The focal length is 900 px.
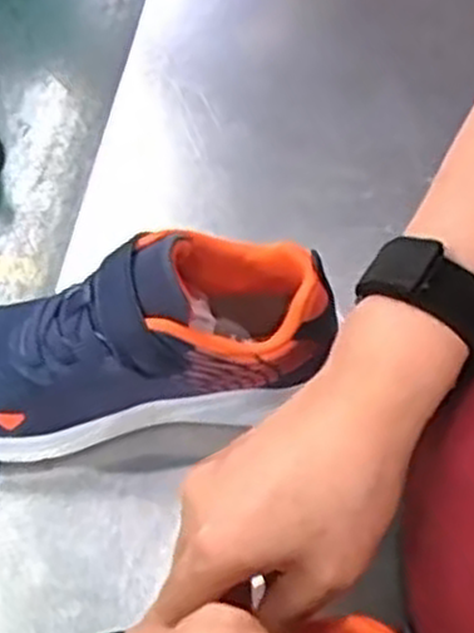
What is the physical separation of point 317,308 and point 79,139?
300 millimetres

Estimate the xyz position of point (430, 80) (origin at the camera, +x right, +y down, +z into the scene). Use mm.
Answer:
(142, -172, 643)

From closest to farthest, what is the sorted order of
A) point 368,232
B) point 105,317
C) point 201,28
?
1. point 105,317
2. point 368,232
3. point 201,28

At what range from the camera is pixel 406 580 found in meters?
0.350

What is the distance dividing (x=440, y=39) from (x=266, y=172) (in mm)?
189

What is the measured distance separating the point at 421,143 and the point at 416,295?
1.044 feet

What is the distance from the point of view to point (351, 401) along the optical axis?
318mm

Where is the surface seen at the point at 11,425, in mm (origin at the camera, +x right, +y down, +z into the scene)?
(-114, 55, 460)

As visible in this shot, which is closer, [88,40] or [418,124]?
[418,124]

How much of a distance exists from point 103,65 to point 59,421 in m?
0.364

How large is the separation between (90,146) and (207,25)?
158mm

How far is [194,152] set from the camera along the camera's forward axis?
60.5 cm

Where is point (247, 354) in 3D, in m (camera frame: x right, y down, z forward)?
(0.005, 0.018, 0.437)

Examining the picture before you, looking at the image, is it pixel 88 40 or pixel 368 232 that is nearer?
pixel 368 232

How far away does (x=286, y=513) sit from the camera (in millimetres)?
315

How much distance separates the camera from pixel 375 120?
2.053 ft

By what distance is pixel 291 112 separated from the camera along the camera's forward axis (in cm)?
63.1

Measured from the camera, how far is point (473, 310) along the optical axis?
12.58 inches

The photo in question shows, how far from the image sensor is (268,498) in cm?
31.6

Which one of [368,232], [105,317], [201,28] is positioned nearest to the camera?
[105,317]

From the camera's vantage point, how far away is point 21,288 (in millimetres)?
592

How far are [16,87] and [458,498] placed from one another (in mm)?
518
